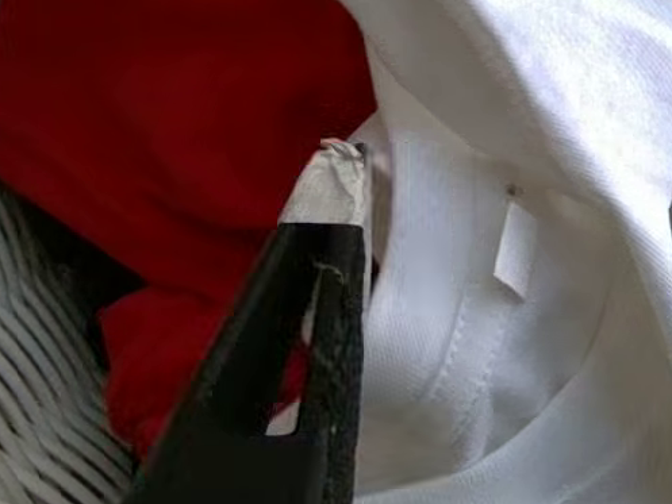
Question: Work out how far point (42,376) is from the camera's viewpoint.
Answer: ~30.9 cm.

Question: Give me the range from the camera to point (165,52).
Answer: ~25.3 cm.

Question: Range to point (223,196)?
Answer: ~24.6 cm.

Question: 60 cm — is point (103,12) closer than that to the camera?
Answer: Yes.

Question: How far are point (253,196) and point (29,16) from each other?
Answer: ~8.8 cm.

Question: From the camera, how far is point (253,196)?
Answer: ~24.3 cm.

